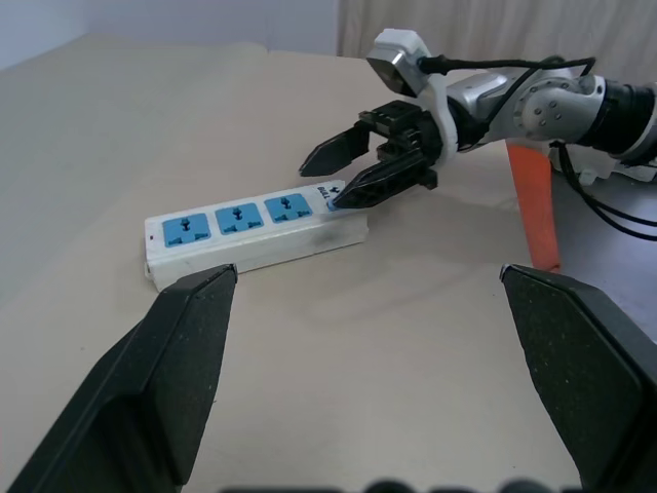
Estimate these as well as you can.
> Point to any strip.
(x=252, y=231)
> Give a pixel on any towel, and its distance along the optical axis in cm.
not visible
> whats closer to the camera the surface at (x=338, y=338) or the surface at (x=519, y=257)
the surface at (x=338, y=338)
